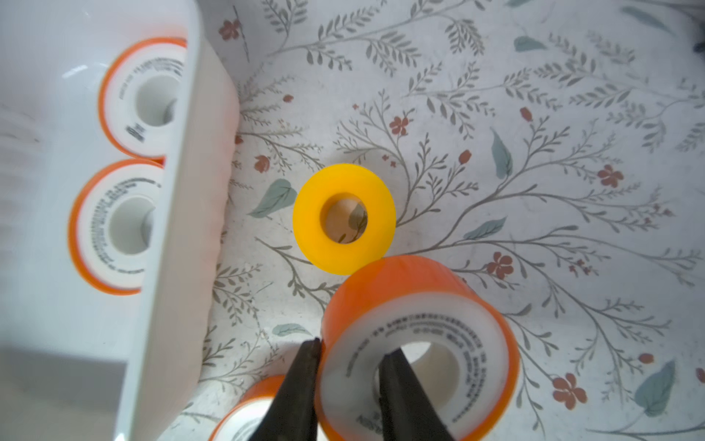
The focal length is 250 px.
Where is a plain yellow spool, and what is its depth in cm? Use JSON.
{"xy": [343, 181], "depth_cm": 14.1}
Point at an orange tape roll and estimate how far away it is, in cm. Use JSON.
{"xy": [405, 305], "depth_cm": 7.9}
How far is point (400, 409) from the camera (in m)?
0.07
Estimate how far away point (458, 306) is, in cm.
8.0
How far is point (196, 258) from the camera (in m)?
0.13
